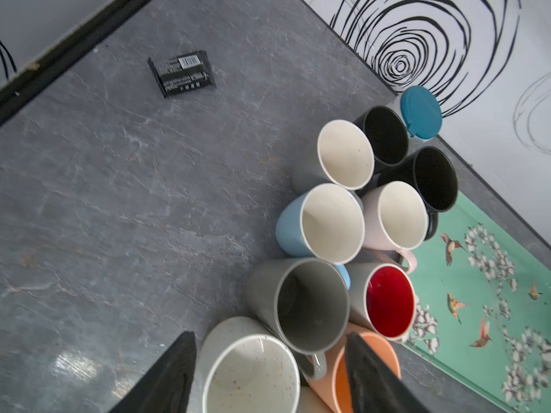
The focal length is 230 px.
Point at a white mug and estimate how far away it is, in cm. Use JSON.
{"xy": [248, 374], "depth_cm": 29.2}
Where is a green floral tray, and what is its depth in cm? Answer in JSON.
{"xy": [487, 326], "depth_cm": 44.8}
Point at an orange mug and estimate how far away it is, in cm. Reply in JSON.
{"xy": [331, 388], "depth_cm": 23.0}
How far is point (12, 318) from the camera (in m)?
0.23
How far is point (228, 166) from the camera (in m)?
0.33
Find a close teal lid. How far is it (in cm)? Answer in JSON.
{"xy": [420, 106], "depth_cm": 36.8}
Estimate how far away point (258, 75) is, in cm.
37.3
